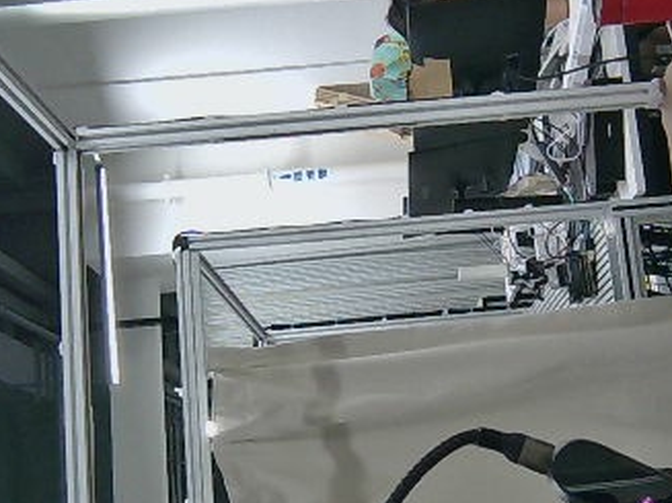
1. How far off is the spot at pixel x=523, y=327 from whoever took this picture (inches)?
77.8
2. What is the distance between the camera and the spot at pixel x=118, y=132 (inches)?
59.3
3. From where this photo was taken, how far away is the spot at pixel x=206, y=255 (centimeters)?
224.0
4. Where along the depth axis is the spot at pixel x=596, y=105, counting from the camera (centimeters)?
145.0
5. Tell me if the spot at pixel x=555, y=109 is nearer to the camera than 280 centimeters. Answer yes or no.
yes
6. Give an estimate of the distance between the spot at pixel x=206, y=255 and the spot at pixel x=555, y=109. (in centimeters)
103.9
